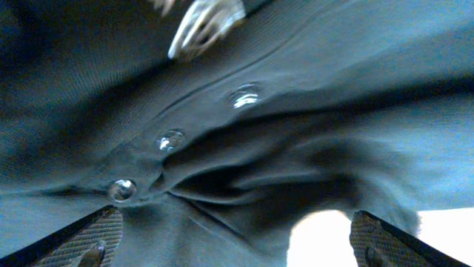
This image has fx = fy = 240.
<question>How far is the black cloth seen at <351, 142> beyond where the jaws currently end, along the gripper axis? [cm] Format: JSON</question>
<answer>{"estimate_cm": 4.0}</answer>
